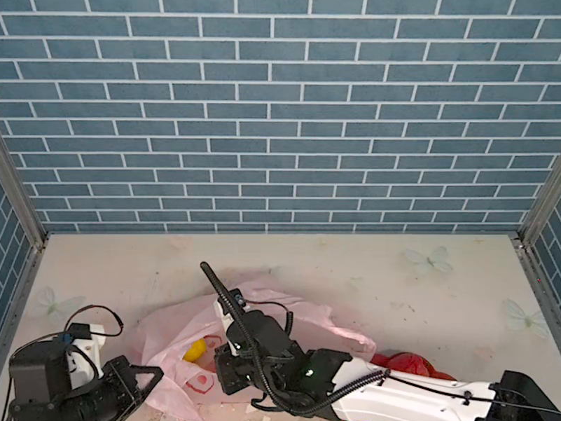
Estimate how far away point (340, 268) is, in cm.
117.6
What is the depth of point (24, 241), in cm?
122.9
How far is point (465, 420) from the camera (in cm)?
49.8
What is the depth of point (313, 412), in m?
0.62
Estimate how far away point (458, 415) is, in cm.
50.3
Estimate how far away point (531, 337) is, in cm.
107.2
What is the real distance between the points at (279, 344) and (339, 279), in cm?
53.2
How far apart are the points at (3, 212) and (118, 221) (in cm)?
25.1
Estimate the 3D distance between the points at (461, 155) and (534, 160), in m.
0.16
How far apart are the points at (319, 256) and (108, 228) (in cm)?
51.9
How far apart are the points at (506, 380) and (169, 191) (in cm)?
86.4
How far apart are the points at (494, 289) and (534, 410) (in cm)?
72.2
